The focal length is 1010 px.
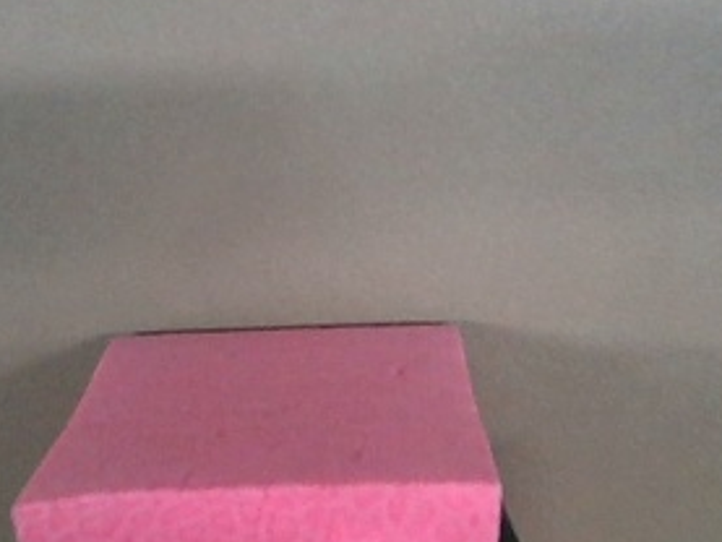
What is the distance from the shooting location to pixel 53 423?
184 millimetres

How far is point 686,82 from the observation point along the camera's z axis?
16.4 centimetres

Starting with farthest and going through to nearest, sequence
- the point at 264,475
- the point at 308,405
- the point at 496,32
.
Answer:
the point at 496,32 > the point at 308,405 > the point at 264,475

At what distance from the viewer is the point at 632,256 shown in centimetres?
17.4

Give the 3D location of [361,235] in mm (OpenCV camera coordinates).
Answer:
(0, -6, 172)

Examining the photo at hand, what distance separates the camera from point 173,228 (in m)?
0.172

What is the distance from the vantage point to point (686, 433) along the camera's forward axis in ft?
0.605

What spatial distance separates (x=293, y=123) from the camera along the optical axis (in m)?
0.166

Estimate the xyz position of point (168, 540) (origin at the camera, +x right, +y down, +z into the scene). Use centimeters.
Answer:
(-2.2, 3.0, 11.9)

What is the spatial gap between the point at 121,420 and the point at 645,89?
9.7 centimetres

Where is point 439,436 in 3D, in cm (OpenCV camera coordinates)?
(1.0, 2.0, 13.1)

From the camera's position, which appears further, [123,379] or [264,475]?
[123,379]

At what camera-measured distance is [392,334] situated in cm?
17.2

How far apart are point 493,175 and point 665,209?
0.098ft

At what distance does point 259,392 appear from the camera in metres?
0.145

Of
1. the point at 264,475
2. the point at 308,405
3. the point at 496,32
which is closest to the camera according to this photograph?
the point at 264,475

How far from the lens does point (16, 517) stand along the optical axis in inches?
4.68

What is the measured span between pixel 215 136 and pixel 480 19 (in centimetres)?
4.8

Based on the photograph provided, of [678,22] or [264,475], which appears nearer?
[264,475]

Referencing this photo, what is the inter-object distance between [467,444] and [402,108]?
0.061 metres

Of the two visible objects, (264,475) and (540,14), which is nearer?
(264,475)
